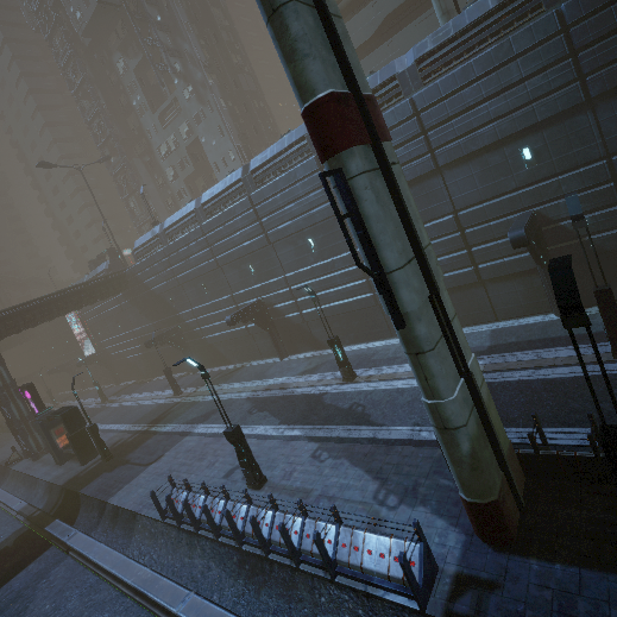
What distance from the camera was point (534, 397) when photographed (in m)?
13.2

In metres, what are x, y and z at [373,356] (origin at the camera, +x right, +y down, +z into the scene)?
(3.71, 2.65, 22.35)

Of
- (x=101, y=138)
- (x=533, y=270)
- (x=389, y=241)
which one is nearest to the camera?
(x=389, y=241)

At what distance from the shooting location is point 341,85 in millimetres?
7332

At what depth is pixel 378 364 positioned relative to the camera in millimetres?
20958

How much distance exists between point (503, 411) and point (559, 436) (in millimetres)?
2029

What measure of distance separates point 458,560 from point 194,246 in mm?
27094

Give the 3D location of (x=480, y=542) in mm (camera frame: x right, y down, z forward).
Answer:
(3875, 5259, 9218)

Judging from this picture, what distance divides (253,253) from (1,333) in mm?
21789

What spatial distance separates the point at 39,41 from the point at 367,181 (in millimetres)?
88318

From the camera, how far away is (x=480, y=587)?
8.32m

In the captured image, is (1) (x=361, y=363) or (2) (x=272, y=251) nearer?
(1) (x=361, y=363)

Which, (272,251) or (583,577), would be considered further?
(272,251)

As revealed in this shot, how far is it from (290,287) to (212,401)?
378 inches

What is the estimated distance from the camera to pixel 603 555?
7.98 meters

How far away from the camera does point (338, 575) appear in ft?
32.3

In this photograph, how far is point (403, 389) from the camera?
56.7ft

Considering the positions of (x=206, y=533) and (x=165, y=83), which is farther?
(x=165, y=83)

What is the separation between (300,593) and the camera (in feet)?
34.2

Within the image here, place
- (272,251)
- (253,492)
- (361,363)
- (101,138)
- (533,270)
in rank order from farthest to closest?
(101,138)
(272,251)
(361,363)
(533,270)
(253,492)

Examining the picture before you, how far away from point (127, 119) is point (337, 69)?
54.4 metres

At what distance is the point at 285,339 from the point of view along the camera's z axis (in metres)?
29.1

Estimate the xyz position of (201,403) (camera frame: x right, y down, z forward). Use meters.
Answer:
(-7.62, 6.62, 27.11)
